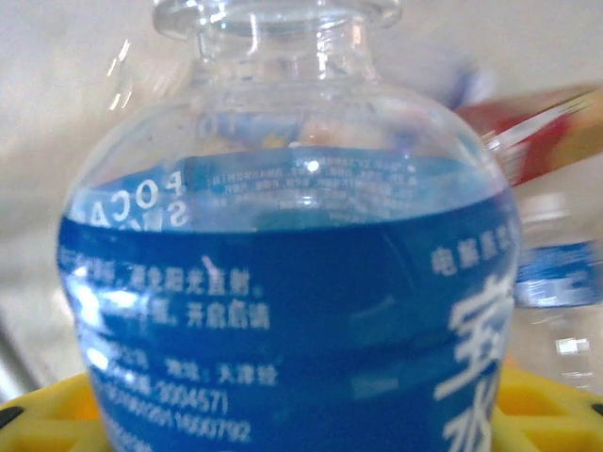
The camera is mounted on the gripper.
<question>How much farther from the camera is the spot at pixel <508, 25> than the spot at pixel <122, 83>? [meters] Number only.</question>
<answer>0.062</answer>
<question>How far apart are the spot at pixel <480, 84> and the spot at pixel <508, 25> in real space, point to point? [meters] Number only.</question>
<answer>0.121</answer>
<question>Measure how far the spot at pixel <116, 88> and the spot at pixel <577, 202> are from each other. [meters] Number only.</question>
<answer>0.433</answer>
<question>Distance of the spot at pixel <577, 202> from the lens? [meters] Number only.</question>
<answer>0.352</answer>
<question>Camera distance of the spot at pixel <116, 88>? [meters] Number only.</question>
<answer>0.308</answer>
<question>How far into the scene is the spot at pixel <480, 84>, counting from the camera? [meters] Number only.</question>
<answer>0.309</answer>
